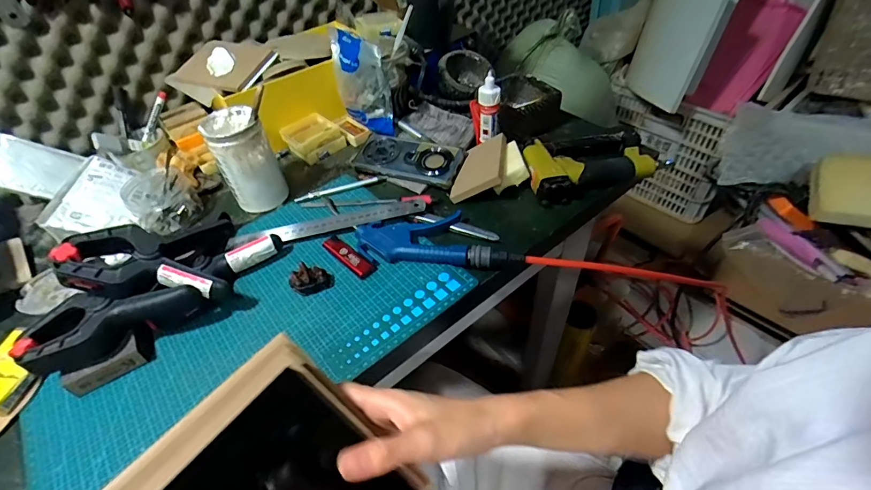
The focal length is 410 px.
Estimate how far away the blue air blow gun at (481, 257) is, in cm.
53.0
